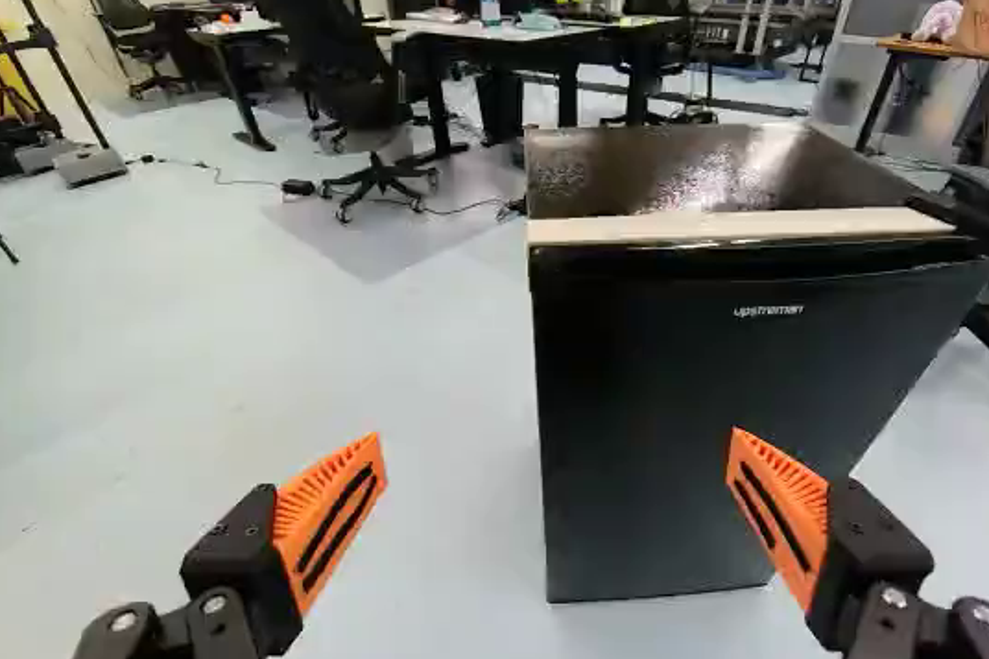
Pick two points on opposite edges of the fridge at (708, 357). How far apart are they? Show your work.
Real span ≈ 46.2 cm
Endpoints: (536, 366), (945, 345)
Apparent span = √((945 - 536)² + (366 - 345)²) = 410 px
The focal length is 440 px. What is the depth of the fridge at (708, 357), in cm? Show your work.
Distance from the camera = focal length · real span / apparent span = 440 · 46.2 / 410 = 49.6 cm
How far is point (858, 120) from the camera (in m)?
3.14
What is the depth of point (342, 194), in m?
2.52
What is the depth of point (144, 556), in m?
0.96
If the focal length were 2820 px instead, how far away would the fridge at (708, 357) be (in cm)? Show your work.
Distance from the camera = focal length · real span / apparent span = 2820 · 46.2 / 410 = 317.8 cm
